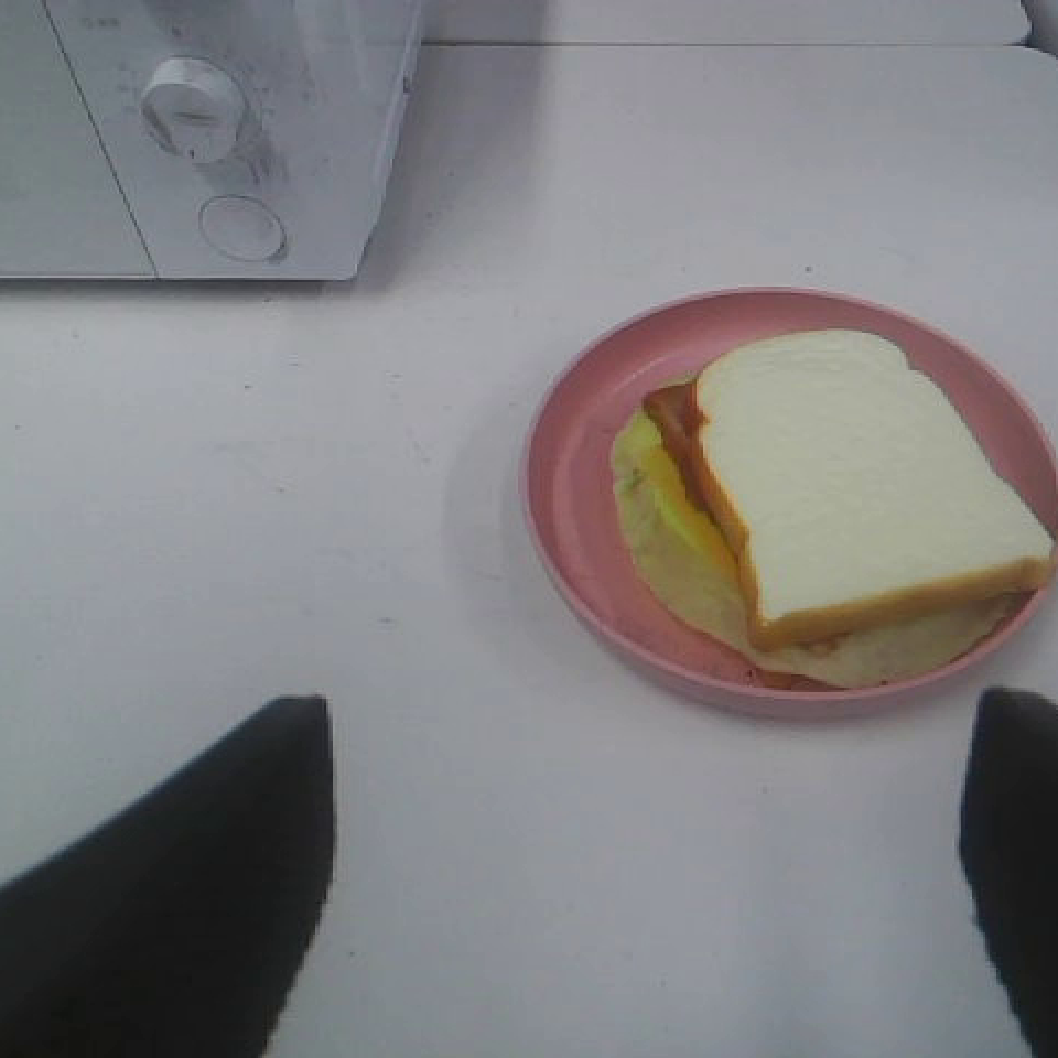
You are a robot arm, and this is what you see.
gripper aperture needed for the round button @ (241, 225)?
1.4 in

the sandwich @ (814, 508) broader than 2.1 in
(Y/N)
Y

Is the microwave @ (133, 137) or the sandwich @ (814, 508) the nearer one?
The sandwich

